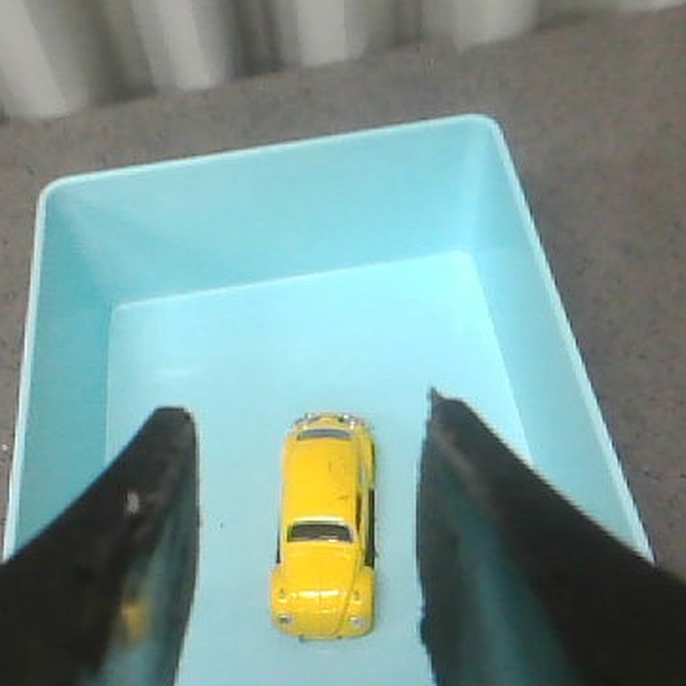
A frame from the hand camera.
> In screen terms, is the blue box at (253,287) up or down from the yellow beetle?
Up
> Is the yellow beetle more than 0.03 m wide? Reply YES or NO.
YES
